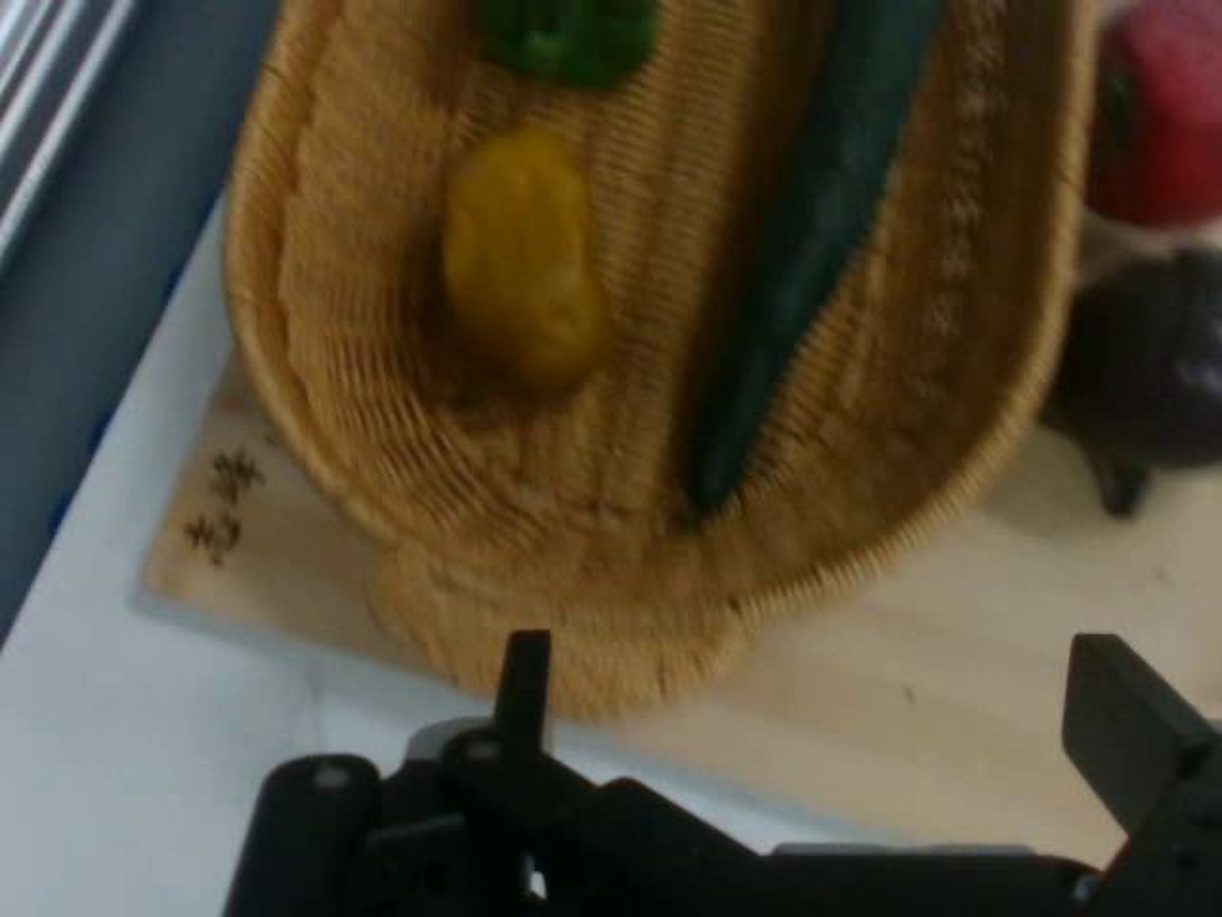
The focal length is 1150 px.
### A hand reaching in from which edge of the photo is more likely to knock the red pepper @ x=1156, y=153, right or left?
right

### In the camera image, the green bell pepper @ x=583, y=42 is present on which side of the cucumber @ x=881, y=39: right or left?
left

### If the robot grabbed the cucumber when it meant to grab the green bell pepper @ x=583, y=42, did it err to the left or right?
right

